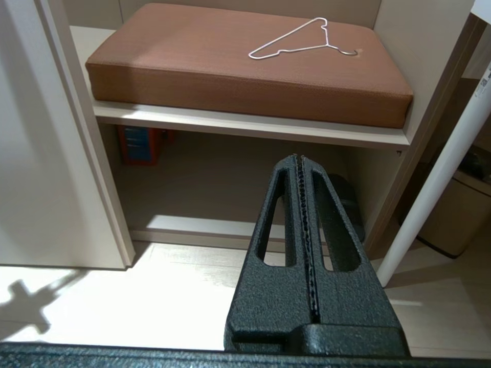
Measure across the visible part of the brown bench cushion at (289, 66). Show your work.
Actual span ≈ 65.4 cm
Opposite edges: (97, 48), (402, 77)
Span in pixels = √((402 − 97)² + (77 − 48)²) = 306 px
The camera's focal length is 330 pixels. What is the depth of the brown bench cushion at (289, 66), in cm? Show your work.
Distance = focal length × actual span ÷ span in pixels = 330 × 65.4 ÷ 306 = 70.5 cm
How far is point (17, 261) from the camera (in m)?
0.838
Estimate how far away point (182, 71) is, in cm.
66.1
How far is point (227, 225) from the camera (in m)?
0.953
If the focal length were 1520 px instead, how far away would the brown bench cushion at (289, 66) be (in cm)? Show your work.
Distance = focal length × actual span ÷ span in pixels = 1520 × 65.4 ÷ 306 = 324.9 cm
